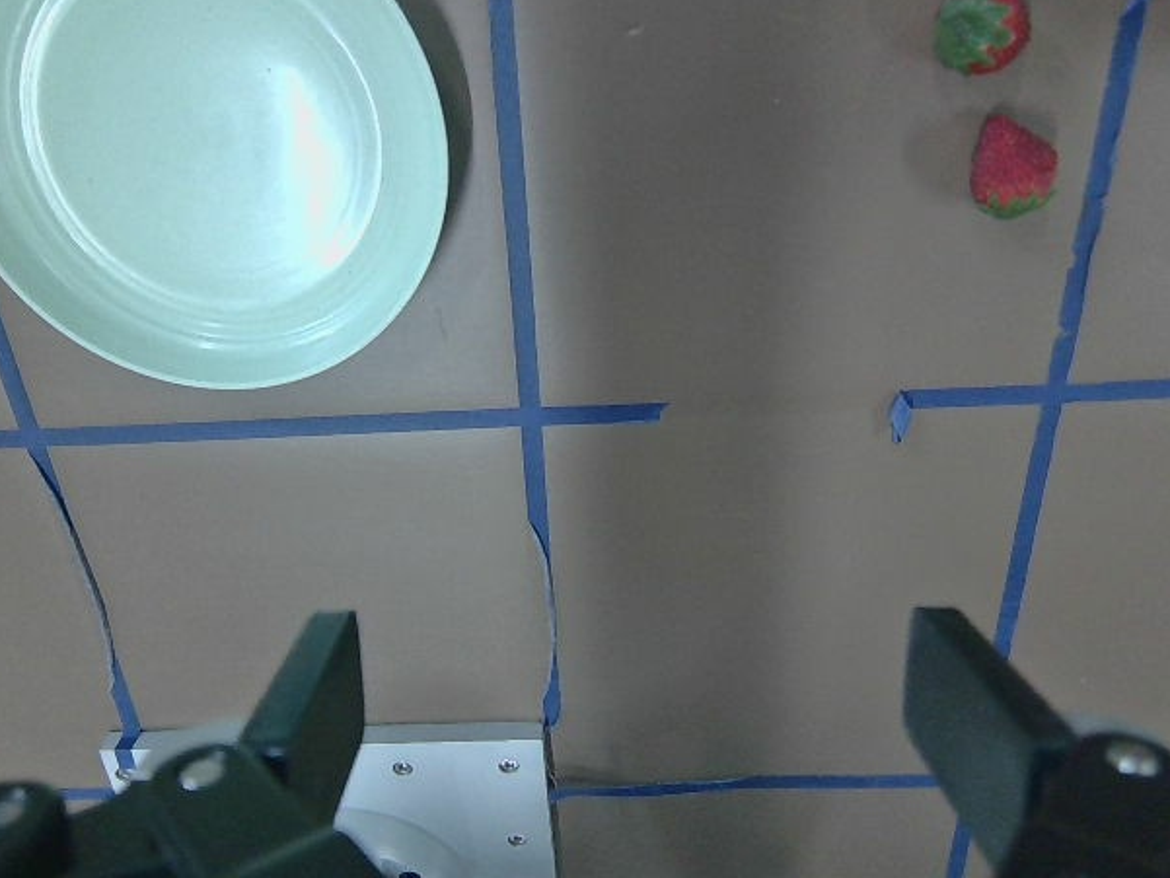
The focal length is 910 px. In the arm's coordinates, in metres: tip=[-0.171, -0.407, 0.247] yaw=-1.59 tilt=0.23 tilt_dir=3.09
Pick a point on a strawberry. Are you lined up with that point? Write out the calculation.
Strawberry: pixel (986, 20)
Going straight down, the gripper lands at: (609, 248)
Error right in the picture ≈ 0.131 m
Error up in the picture ≈ 0.088 m
Picture right, in the arm's axes = (cos(yaw), sin(yaw)) = (cos(-1.59), sin(-1.59)) = (-0.019, -1.000)
Picture up, in the arm's axes = (-sin(yaw), cos(yaw)) = (1.000, -0.019)
Move = error right × picture right + error up × picture up = 0.131 × (-0.019, -1.000) + 0.088 × (1.000, -0.019) = (0.086, -0.133) m
Goal = tip + move = (-0.171, -0.407) + (0.086, -0.133) = (-0.085, -0.540) m
Distance to move = √(0.086² + (-0.133)²) = 0.158 m
Lined up (within 0.02 m)? 0.158 ≥ 0.02, so no
